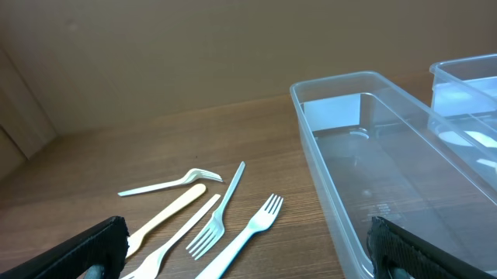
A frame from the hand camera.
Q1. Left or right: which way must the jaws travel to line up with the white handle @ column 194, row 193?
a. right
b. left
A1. b

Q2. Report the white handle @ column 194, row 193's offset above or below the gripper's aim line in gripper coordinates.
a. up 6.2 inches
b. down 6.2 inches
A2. b

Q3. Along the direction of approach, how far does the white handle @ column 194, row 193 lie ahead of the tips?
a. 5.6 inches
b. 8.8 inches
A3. b

